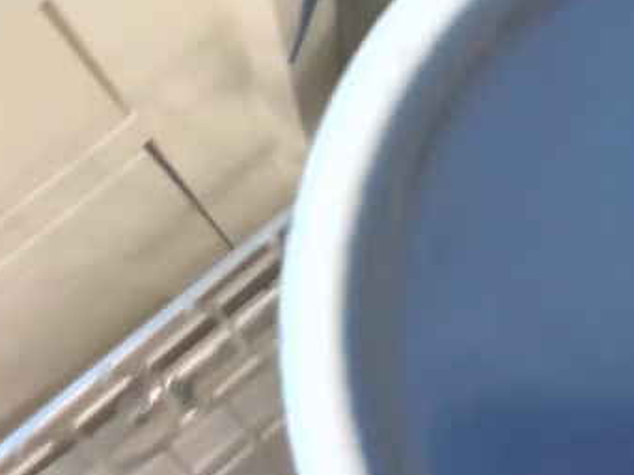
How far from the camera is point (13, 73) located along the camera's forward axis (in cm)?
33.9

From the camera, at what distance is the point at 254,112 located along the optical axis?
21.05 inches

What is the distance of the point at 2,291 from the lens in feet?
1.724

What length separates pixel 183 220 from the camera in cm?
63.4

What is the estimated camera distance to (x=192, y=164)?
54.6 cm

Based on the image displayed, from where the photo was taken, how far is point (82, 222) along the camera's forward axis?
512mm

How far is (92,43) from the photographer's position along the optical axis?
355mm

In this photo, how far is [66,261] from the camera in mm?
552

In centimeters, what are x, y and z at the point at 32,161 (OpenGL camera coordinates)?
(-10.2, 2.7, -40.9)

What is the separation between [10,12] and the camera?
0.305 meters
